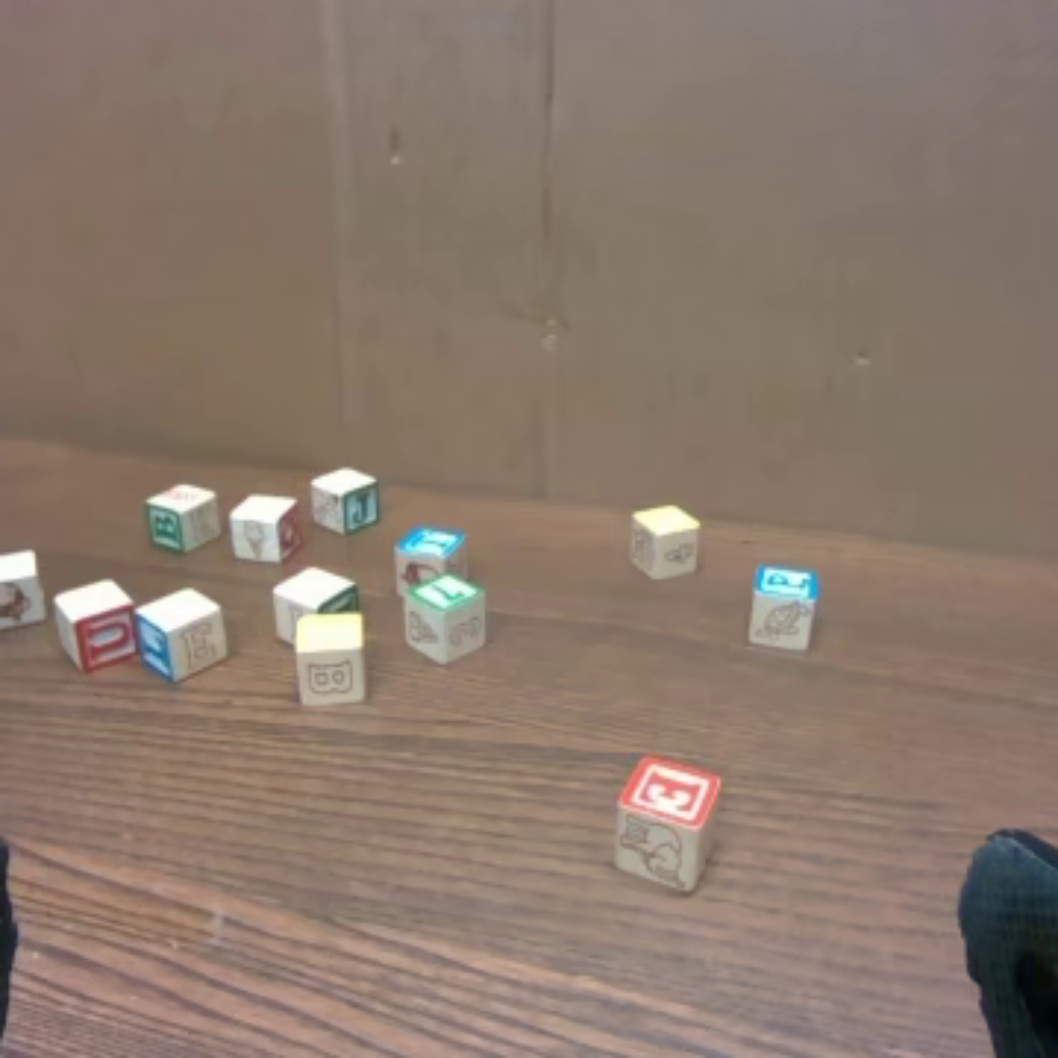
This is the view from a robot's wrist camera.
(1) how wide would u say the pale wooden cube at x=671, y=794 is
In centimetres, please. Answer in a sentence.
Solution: My estimate is 3.2 cm.
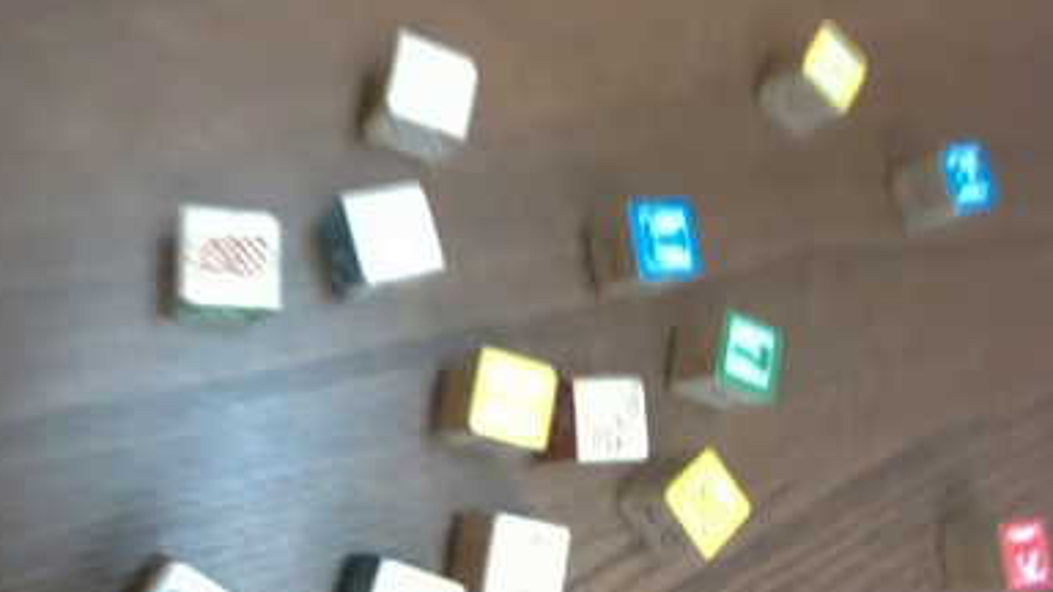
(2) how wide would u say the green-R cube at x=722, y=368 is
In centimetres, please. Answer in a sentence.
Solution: My estimate is 4.3 cm.
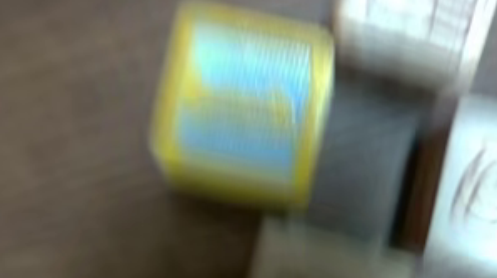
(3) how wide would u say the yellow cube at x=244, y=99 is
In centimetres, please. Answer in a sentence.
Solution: My estimate is 3.2 cm.
